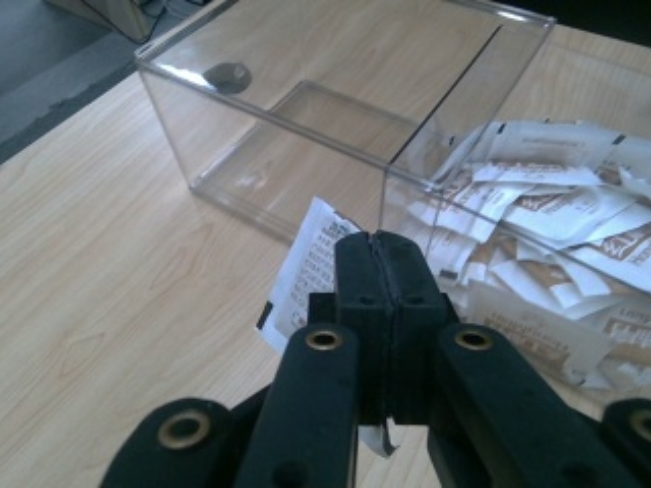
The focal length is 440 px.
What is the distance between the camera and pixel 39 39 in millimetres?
1545

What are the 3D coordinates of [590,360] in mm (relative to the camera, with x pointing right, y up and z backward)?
(130, -57, -214)

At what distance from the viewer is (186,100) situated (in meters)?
0.241

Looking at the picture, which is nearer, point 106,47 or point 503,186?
point 503,186

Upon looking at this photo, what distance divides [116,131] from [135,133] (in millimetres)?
17

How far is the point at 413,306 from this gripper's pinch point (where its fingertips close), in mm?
35

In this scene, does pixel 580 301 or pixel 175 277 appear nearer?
pixel 580 301

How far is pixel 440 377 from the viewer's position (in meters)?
0.072

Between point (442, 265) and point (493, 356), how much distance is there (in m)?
0.168

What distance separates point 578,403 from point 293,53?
0.323 meters

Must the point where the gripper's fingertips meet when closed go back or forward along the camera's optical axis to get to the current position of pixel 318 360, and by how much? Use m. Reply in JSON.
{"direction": "back", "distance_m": 0.046}

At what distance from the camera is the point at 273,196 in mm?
268

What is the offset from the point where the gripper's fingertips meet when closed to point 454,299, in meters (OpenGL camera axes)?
(0.060, -0.023, -0.126)

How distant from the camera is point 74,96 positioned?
4.463ft

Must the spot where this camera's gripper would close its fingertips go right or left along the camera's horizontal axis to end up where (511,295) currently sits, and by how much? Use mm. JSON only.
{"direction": "right", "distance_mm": 80}

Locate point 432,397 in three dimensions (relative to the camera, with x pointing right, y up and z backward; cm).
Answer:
(1.9, -2.7, -7.8)

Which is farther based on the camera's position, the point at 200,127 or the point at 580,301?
the point at 200,127

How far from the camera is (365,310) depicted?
80mm

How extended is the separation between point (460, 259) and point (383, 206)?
52 mm

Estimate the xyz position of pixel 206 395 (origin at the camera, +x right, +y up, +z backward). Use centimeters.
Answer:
(-6.6, -8.4, -24.5)

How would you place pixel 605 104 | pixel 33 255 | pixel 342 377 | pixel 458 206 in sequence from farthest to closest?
pixel 33 255 > pixel 605 104 > pixel 458 206 > pixel 342 377

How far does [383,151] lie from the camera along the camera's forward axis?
35.1 cm

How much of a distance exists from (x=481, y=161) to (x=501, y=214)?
2.19 inches

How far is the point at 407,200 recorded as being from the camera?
0.654 ft

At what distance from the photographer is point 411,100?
0.352 m

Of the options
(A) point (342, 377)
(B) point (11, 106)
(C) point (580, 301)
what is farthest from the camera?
(B) point (11, 106)

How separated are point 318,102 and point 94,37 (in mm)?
1527
